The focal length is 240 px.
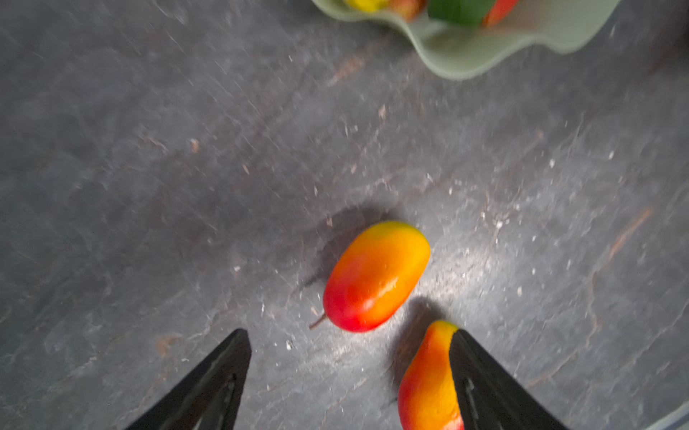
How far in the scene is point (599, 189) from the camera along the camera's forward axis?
205mm

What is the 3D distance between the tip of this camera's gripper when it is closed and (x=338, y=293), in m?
0.055

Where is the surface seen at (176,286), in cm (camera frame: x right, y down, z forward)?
(-12.6, 5.4, 17.8)

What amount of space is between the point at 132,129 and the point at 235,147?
72 millimetres

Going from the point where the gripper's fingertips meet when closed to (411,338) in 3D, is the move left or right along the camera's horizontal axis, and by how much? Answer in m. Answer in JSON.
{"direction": "right", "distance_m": 0.052}

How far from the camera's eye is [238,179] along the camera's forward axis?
0.589 feet

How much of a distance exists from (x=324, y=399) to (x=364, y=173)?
170mm

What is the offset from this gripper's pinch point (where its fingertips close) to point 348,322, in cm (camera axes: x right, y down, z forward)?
(0.1, 1.6, 5.5)

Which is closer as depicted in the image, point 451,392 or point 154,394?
point 451,392

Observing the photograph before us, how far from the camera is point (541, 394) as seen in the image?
0.204 m

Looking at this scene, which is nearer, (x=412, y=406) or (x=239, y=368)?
(x=239, y=368)

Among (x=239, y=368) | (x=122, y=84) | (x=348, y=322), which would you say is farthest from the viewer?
(x=122, y=84)

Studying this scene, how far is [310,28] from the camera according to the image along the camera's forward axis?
0.180m

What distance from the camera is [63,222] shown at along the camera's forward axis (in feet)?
0.560

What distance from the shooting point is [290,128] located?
181 millimetres

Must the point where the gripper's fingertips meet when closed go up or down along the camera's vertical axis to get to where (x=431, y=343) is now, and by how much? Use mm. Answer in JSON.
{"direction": "down", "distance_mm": 37}

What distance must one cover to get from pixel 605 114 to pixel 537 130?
63 mm

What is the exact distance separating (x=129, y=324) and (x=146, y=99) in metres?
0.154

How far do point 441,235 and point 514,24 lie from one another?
0.487ft

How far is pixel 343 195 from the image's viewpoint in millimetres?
187

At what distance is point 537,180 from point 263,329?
248 mm

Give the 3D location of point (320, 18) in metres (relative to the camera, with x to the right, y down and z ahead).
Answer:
(-0.020, -0.134, 0.180)

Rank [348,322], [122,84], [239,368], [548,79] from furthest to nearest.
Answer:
[548,79] > [122,84] > [348,322] > [239,368]

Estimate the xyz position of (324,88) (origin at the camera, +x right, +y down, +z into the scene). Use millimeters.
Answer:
(-17, -86, 182)

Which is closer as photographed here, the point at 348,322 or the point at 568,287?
the point at 348,322

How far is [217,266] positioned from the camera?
180mm

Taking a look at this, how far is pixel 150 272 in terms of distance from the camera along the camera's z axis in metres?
0.177
